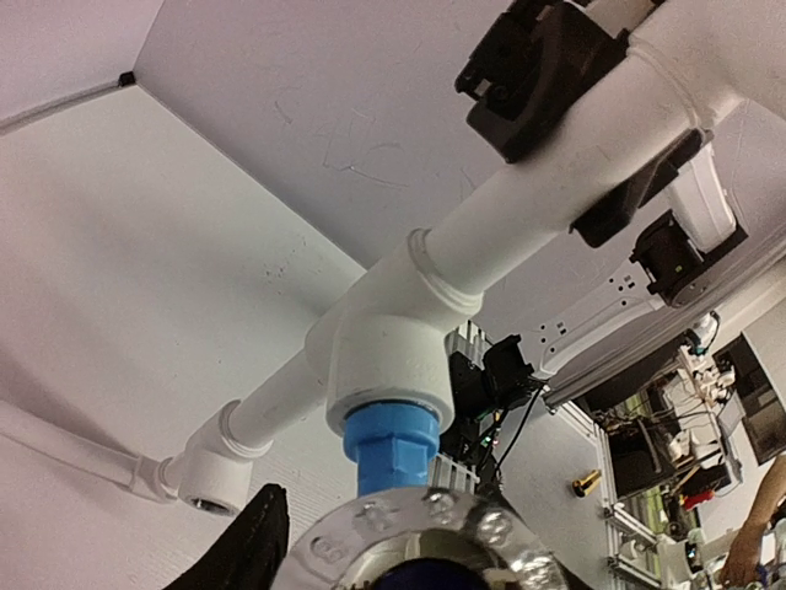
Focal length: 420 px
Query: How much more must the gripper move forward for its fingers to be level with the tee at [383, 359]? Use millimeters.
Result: 33
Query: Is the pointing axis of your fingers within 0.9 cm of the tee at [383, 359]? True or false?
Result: False
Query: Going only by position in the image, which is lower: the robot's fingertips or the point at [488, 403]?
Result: The robot's fingertips
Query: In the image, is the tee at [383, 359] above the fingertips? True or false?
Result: True
